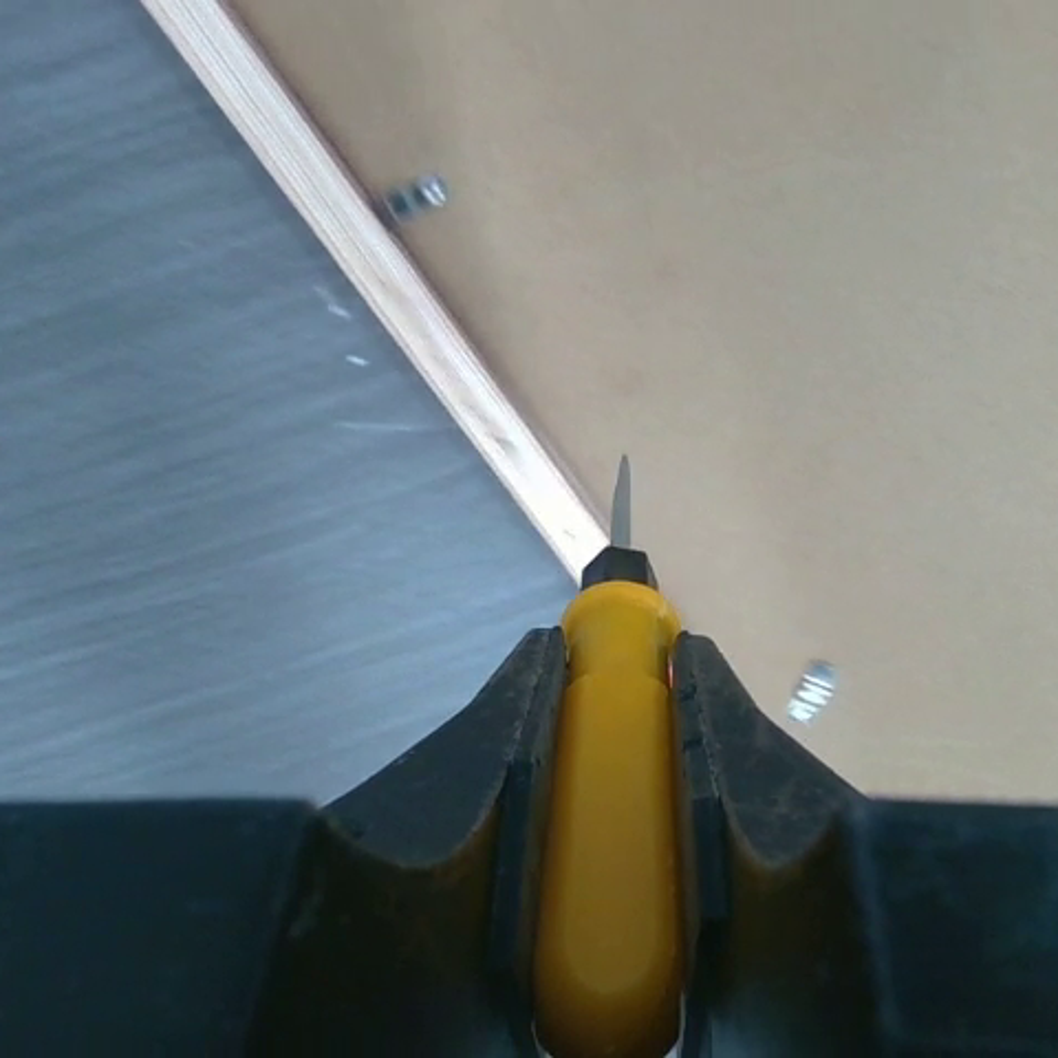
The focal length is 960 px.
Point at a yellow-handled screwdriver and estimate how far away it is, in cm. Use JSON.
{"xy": [611, 959], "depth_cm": 8.1}
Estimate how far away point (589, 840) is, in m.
0.09
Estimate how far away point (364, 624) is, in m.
0.30
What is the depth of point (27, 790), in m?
0.31
